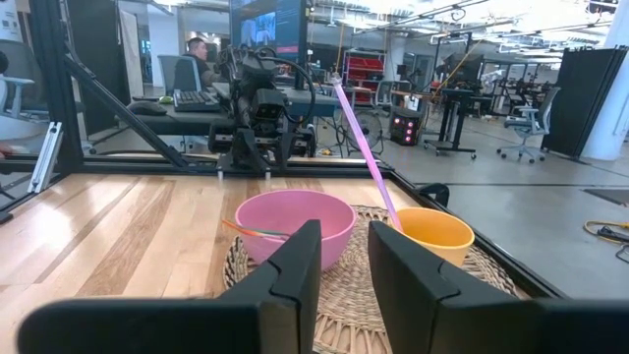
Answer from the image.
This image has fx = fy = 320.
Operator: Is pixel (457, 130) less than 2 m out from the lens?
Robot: no
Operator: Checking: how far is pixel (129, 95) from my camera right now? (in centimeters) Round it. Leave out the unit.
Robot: 475
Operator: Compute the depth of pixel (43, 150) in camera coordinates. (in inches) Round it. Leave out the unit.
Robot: 24
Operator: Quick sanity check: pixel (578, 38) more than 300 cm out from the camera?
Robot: yes
